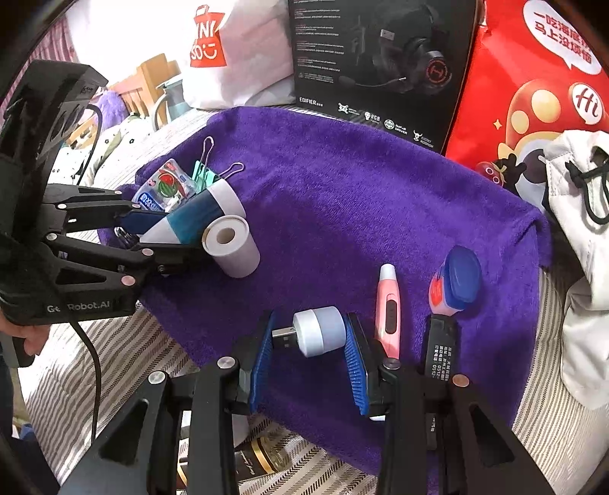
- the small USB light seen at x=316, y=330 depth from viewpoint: 10.2 cm
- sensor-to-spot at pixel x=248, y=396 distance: 6.5 cm
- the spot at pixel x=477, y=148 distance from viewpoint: 15.7 cm
